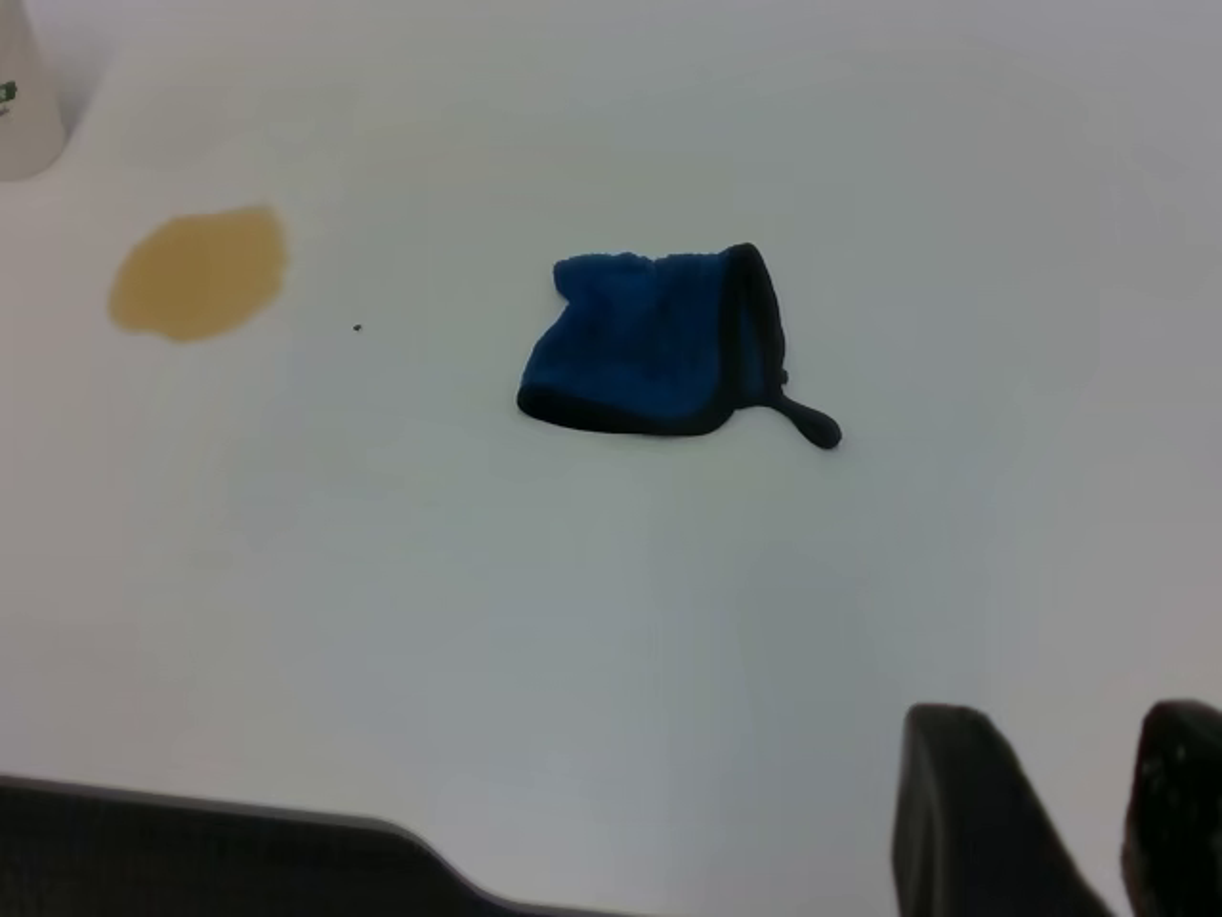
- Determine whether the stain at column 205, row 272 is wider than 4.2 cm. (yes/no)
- yes
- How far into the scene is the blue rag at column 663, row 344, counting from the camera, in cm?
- It's about 58.0 cm away.
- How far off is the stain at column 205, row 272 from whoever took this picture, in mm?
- Approximately 613 mm.
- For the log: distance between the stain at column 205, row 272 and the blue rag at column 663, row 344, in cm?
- 24.4 cm
